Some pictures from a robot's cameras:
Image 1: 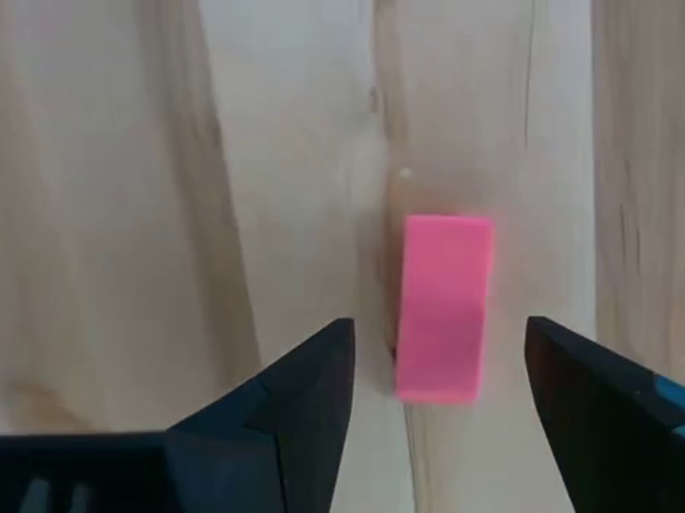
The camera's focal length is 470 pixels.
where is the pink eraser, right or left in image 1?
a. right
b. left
a. right
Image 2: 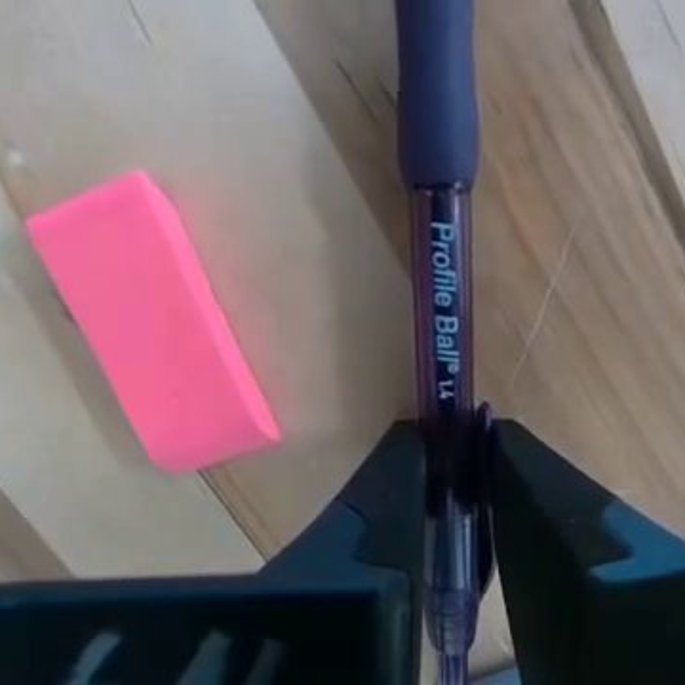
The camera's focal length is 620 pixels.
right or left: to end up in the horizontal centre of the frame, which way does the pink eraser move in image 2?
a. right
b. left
a. right
